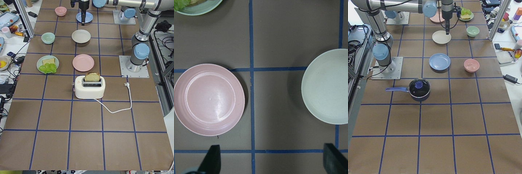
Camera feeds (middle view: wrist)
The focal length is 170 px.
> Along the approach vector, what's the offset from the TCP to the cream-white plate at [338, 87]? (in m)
0.312 meters
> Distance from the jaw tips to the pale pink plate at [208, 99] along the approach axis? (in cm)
32.6 centimeters
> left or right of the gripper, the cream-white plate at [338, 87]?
right
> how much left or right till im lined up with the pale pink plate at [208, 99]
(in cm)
left 15.6 centimeters
